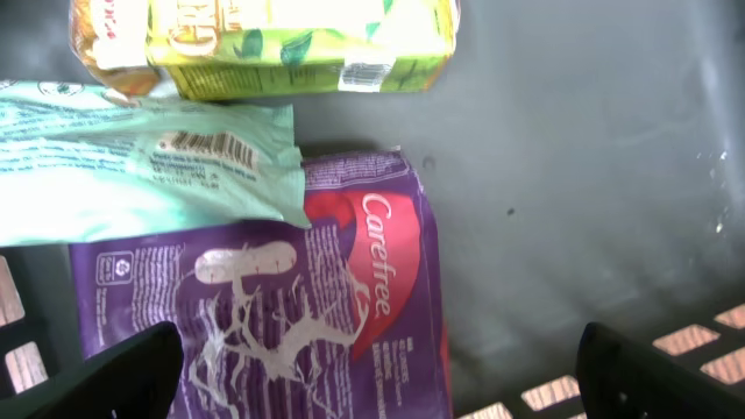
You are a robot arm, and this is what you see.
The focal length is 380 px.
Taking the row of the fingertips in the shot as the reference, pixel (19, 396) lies below it.
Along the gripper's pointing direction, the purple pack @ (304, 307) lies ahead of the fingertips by 1.9 centimeters.
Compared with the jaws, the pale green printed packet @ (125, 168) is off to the left.
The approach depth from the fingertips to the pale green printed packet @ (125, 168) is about 2.6 centimeters.
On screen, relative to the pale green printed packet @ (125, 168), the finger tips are lower.
